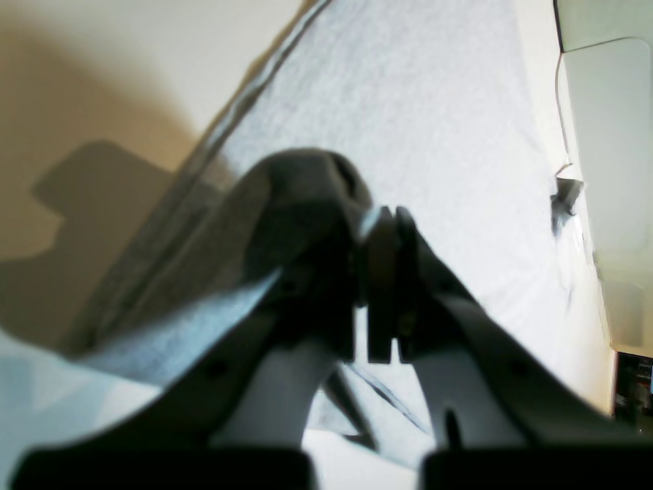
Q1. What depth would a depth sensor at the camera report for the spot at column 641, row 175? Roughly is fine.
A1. 49cm, roughly.

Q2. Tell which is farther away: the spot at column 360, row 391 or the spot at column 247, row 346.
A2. Looks like the spot at column 360, row 391.

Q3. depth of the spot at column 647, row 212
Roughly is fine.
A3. That's 53cm.

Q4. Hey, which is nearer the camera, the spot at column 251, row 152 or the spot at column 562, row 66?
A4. It looks like the spot at column 251, row 152 is nearer.

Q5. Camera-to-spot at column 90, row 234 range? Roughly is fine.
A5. 11cm from the camera.

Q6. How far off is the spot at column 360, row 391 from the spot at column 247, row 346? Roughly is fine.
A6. Close to 14cm.

